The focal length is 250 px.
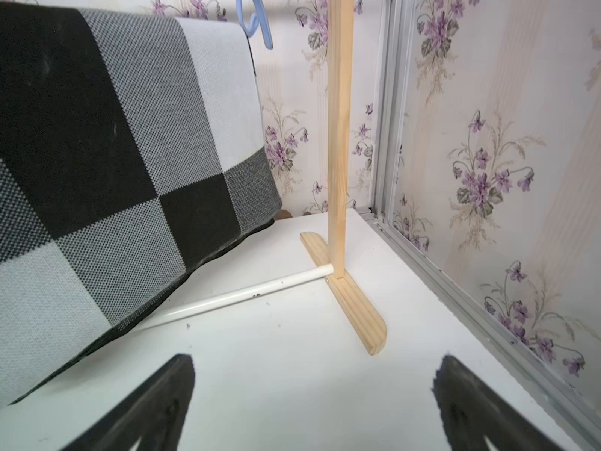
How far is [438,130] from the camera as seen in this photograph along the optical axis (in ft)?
1.304

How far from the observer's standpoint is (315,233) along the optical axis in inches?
17.14

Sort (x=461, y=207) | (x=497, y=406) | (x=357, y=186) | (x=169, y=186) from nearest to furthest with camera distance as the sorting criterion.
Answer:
(x=497, y=406) < (x=169, y=186) < (x=461, y=207) < (x=357, y=186)

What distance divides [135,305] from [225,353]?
0.314 ft

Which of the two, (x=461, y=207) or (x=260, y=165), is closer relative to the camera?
(x=260, y=165)

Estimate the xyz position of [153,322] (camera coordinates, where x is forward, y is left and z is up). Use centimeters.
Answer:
(29.7, 16.9, -10.4)

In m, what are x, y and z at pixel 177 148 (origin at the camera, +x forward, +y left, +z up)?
(0.240, 0.114, 0.067)

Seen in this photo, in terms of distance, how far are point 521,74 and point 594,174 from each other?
125 mm

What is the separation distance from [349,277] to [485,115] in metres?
0.264

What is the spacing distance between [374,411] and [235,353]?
0.458 feet

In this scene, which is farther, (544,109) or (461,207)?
(461,207)

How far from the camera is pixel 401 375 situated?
9.08 inches

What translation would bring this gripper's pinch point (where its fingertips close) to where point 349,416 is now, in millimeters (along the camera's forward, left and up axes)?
(110, -36, -96)

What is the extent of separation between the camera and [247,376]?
24.1cm

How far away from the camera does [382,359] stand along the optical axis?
246 mm

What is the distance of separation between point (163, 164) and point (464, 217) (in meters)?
0.399

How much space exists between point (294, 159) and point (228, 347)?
1.132 ft

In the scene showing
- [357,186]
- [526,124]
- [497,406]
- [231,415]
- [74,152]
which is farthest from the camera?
[357,186]

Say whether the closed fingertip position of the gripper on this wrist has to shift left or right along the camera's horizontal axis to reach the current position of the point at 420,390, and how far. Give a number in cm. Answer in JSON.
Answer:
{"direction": "right", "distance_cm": 10.2}

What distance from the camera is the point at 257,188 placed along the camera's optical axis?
0.295 metres

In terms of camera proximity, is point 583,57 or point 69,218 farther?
point 583,57

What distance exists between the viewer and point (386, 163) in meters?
0.519

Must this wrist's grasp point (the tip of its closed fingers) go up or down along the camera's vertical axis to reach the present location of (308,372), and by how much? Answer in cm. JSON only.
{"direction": "down", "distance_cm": 8.0}

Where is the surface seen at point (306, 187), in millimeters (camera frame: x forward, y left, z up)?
(534, -14, 75)

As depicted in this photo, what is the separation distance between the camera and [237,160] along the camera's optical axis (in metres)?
0.281

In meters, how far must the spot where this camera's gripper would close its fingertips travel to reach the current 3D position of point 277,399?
0.158

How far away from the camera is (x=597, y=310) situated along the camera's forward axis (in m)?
0.235
